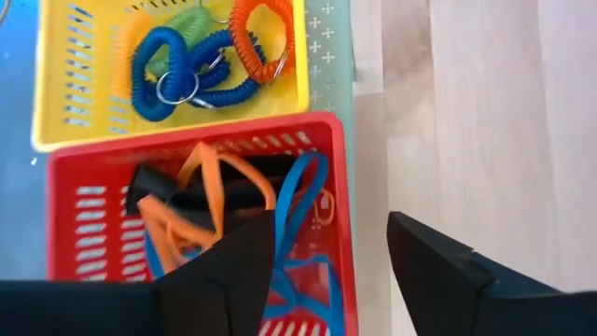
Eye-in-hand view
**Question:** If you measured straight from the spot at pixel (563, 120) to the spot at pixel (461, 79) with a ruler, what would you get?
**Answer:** 3.6in

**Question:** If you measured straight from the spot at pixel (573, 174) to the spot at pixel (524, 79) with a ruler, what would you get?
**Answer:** 3.6in

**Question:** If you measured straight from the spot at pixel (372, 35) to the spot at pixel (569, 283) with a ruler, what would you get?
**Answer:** 11.2in

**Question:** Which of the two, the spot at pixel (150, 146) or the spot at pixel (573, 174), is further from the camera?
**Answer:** the spot at pixel (573, 174)

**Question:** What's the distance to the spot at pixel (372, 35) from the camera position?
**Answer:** 12.4in

